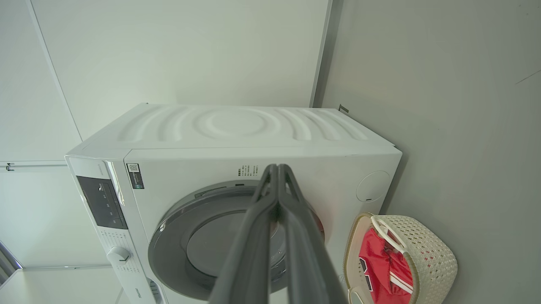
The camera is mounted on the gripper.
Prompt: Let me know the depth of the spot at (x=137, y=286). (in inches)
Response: 23.6 inches.

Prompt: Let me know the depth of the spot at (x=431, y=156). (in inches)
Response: 18.6 inches.

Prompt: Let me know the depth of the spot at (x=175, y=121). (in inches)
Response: 23.7 inches.

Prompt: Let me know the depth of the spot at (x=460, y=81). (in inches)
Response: 15.9 inches.

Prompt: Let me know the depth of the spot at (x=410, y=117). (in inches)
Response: 21.0 inches.

